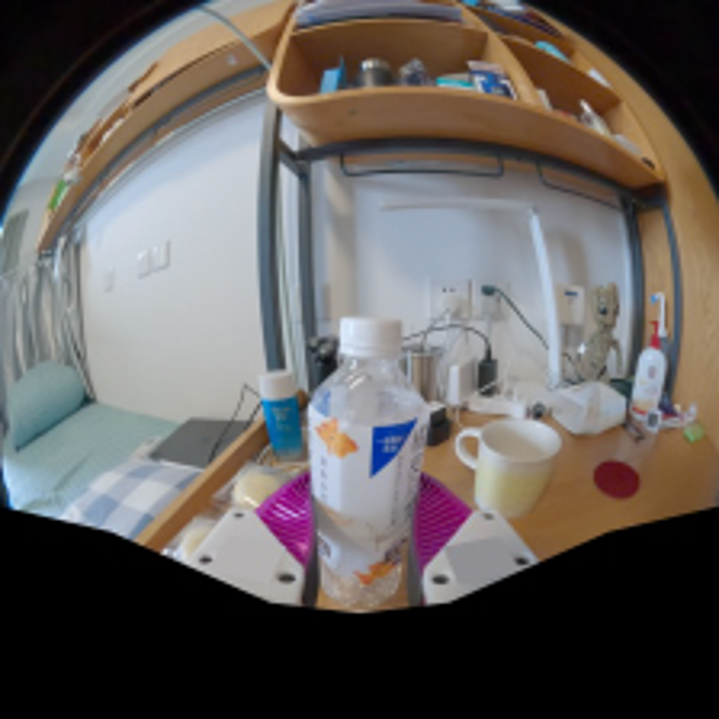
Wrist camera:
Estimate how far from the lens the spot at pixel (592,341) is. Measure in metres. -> 0.419 m
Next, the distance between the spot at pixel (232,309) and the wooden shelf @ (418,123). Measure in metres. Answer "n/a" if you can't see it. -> 0.586 m
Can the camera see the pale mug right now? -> Yep
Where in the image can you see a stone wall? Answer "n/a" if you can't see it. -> n/a
